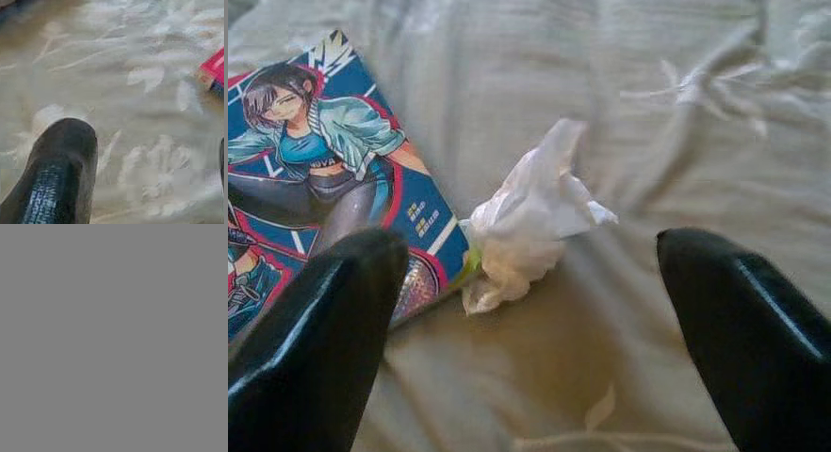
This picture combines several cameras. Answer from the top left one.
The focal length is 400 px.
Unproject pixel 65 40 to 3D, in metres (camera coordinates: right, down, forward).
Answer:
(-0.040, -0.062, 0.351)

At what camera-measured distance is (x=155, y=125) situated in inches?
11.64

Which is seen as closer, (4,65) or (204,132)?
(204,132)

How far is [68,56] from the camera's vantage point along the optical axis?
1.115 feet

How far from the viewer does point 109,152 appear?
28.2cm

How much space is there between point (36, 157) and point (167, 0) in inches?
13.26

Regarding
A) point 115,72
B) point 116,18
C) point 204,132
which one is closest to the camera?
point 204,132

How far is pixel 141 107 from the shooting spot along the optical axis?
1.004 feet

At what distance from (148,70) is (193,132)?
0.070m

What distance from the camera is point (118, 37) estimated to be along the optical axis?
1.159 feet

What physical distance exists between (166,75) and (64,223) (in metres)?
0.275

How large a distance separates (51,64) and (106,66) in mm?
46

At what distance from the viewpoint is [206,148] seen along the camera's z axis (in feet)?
0.929

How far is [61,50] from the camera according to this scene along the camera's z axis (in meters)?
0.344

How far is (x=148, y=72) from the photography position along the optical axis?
328 millimetres

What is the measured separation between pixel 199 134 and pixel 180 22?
125mm

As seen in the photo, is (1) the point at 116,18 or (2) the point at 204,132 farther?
(1) the point at 116,18

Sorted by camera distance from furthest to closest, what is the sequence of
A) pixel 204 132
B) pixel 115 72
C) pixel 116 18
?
pixel 116 18
pixel 115 72
pixel 204 132

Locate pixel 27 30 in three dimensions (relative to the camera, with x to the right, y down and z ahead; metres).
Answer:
(-0.075, -0.072, 0.358)

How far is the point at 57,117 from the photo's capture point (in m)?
0.301

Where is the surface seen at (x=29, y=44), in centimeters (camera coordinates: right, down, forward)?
(-7.1, -5.8, 34.7)
